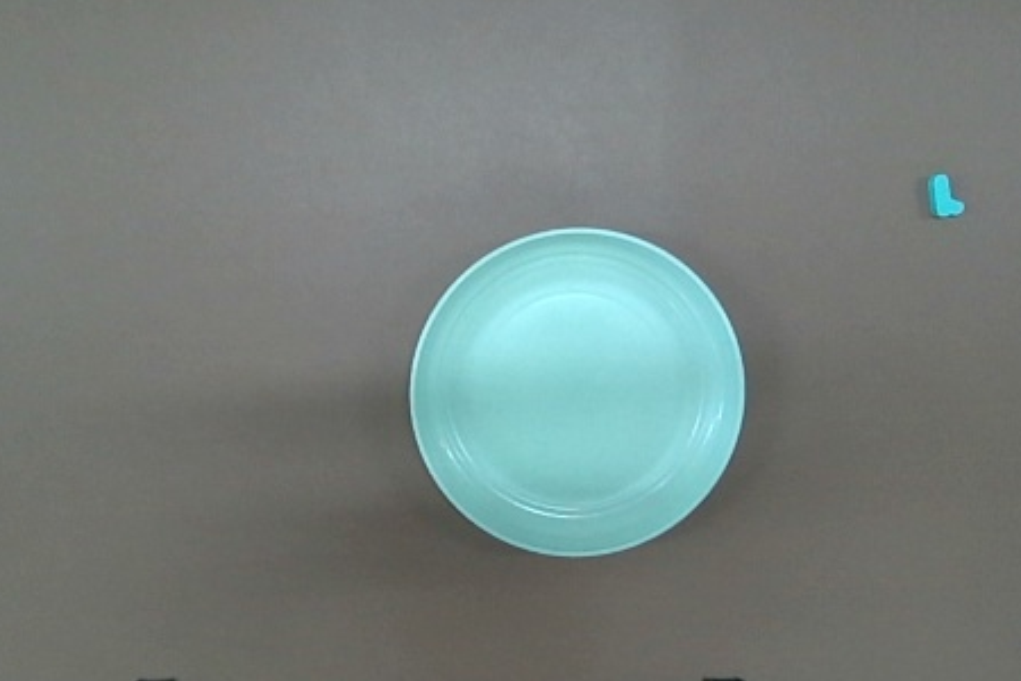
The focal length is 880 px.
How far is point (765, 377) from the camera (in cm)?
54.7
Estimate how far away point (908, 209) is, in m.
0.532
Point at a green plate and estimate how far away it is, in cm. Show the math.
Position in the image: (575, 366)
Opposite edges: (411, 392), (743, 392)
Size in pixels = 743 - 411 = 332 px
Actual size ≈ 19.7 cm
Depth = focal length * actual size / size in pixels = 880 * 19.7 / 332 = 52.2 cm
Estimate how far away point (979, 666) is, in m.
0.576
